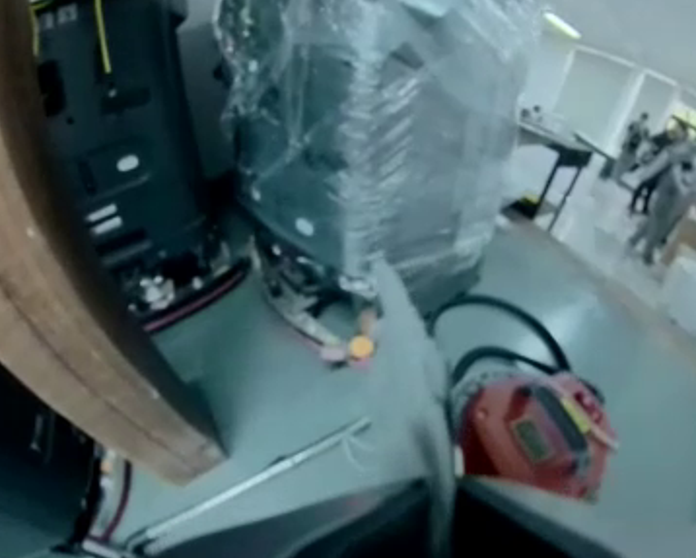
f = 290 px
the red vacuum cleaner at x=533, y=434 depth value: 10.9 in.
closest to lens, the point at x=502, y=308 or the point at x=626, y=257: The point at x=502, y=308.
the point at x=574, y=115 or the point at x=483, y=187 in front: The point at x=483, y=187.
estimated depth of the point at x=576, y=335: 37.3 in.
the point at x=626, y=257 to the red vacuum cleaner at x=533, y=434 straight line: 115.4 in.
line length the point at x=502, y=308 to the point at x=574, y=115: 222.5 in.
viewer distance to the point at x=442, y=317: 39.9 in.
